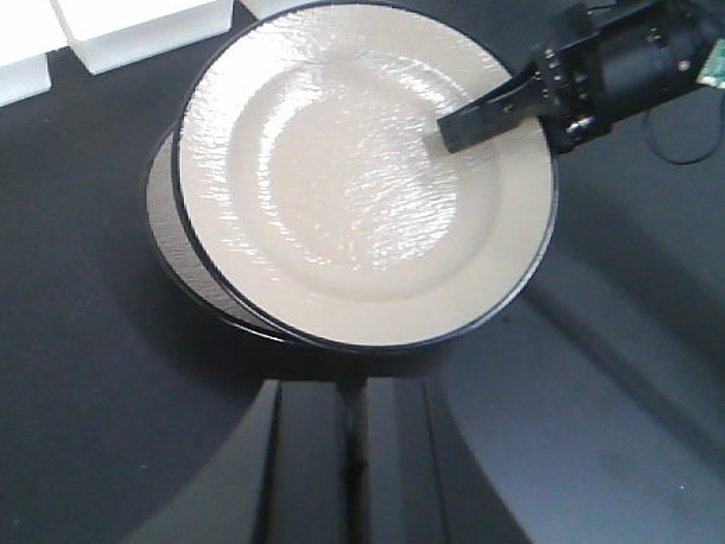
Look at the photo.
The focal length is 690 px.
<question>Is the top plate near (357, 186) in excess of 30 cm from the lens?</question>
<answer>Yep</answer>
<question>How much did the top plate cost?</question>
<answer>Can't tell from the photo.</answer>
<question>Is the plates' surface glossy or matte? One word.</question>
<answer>Glossy</answer>
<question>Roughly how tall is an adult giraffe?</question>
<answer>About 5 metres.</answer>
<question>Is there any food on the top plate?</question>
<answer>No, it's empty.</answer>
